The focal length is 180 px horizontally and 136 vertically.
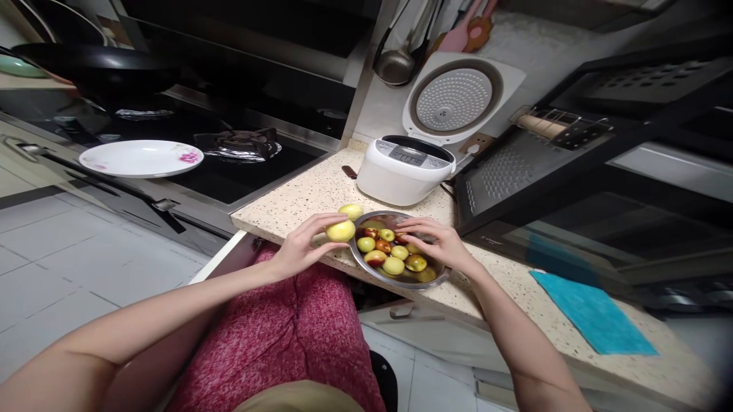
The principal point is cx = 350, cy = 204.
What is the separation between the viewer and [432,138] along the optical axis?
0.571 meters

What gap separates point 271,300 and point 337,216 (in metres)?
0.349

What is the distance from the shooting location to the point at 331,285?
1.537 ft

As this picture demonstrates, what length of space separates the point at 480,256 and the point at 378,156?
0.401m

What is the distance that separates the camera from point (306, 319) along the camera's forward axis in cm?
43.5

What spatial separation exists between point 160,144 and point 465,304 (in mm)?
830

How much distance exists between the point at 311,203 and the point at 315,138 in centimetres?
53.2

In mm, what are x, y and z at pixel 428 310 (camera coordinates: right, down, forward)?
(191, 343, 438)

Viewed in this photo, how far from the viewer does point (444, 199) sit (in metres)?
0.617

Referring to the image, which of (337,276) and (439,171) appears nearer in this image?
(439,171)

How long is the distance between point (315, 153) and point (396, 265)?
631 mm

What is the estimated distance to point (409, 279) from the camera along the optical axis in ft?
1.098

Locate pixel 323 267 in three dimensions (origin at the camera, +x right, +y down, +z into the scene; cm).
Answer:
(-7.5, 23.4, 50.2)

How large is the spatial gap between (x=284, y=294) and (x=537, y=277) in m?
0.629

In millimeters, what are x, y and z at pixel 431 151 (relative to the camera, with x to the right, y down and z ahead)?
(236, -208, 526)

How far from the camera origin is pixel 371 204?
0.495m

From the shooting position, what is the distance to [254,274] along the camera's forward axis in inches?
10.34

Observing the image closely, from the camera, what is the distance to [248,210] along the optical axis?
0.382 meters

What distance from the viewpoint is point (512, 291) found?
380 millimetres
